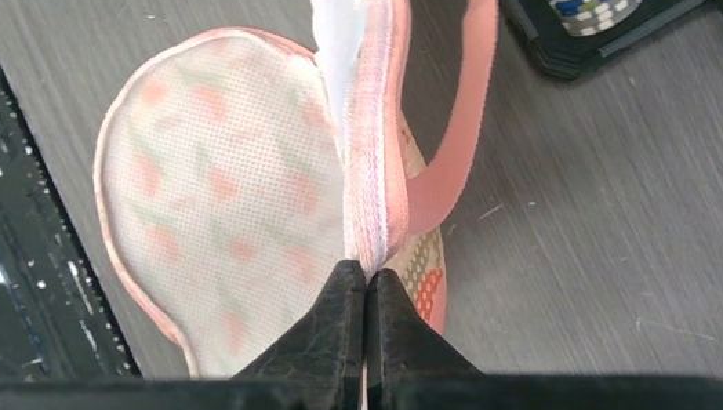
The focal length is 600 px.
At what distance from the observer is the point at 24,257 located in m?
0.432

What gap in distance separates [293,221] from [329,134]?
0.061 m

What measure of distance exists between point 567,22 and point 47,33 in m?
0.342

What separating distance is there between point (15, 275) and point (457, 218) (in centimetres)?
31.8

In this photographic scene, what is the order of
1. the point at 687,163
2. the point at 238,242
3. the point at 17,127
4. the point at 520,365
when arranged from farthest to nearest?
1. the point at 17,127
2. the point at 238,242
3. the point at 520,365
4. the point at 687,163

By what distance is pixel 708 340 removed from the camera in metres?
0.344

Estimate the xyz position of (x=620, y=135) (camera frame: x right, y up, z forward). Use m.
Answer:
(0.152, 0.040, 0.345)

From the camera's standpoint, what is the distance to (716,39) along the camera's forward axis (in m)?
0.331

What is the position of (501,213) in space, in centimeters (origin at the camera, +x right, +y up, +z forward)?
(8.6, -0.5, 36.3)

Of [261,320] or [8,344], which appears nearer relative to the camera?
[261,320]

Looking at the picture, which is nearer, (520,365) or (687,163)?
(687,163)

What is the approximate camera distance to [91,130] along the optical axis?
1.360 feet

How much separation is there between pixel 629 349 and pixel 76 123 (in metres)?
0.391

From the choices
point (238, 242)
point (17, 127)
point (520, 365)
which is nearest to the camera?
point (520, 365)

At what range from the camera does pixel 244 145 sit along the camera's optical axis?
0.380 m

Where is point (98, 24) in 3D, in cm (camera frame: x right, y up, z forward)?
(-17.7, 12.2, 40.7)

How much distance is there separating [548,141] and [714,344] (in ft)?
0.507

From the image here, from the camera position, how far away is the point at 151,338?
41.7 centimetres

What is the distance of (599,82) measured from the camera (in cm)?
34.5

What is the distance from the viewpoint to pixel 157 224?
0.403m

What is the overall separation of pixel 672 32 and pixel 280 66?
23.1 cm

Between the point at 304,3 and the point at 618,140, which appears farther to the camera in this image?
the point at 304,3

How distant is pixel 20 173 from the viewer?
42.7 centimetres
